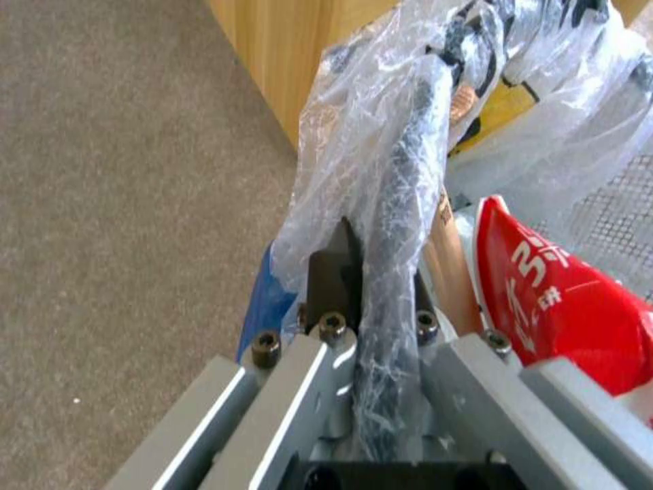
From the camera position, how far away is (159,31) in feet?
1.75

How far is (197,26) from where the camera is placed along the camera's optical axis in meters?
0.55

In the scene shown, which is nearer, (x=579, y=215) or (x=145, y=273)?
(x=579, y=215)

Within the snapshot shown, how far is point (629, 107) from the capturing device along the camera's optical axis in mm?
151

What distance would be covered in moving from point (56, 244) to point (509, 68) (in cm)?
46.5

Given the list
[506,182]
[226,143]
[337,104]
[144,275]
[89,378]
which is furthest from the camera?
[226,143]

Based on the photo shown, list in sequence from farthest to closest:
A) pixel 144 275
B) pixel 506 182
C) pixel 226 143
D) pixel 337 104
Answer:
pixel 226 143, pixel 144 275, pixel 506 182, pixel 337 104

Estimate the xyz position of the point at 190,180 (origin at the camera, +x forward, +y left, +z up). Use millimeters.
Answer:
(447, 183, 67)

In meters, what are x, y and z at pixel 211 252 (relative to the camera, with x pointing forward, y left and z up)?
(0.416, 0.143, -0.005)

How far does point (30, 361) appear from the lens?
0.34 m

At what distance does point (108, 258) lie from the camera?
39.1 centimetres

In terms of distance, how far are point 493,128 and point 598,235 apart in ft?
0.28

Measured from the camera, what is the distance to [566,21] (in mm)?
131

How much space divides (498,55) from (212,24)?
54.6 cm

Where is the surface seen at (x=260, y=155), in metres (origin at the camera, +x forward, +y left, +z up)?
(0.483, 0.096, 0.099)

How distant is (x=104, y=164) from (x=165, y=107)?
0.10 metres

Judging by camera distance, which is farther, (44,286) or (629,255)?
(44,286)

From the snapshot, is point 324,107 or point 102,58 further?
point 102,58

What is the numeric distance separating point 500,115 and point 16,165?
1.743 feet

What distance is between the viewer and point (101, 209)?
0.41m

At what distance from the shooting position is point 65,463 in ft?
1.03

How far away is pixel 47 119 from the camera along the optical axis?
439 millimetres

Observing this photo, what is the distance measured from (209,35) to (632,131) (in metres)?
0.56
